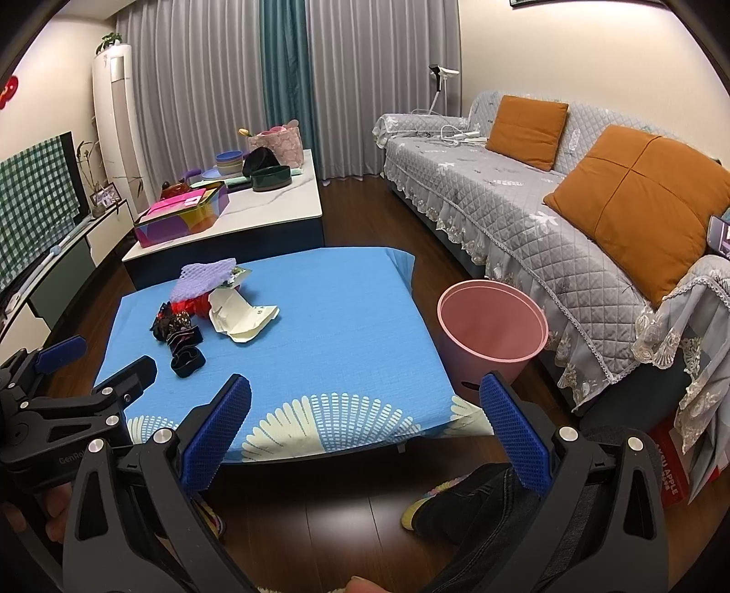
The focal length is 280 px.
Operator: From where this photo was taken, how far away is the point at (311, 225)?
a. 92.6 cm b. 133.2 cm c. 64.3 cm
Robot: c
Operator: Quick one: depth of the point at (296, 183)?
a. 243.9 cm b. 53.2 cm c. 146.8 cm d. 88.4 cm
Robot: d
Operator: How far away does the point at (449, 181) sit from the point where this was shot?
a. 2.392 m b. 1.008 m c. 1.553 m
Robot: b
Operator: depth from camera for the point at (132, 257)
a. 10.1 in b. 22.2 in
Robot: b
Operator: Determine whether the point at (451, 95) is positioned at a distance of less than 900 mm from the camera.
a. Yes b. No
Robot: b
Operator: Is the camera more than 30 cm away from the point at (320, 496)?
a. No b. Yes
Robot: b
